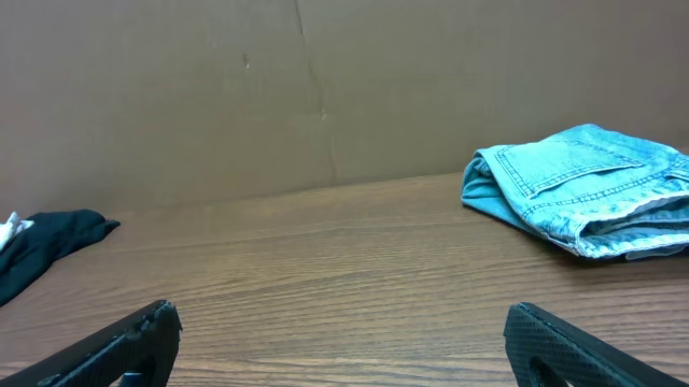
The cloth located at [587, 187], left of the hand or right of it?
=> right
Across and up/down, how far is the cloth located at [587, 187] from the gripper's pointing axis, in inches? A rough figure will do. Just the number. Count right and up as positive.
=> [11, -3]
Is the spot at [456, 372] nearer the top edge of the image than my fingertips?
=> no
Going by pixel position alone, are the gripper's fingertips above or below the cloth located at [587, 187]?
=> below
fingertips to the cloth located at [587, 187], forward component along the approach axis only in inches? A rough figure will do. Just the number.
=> 11
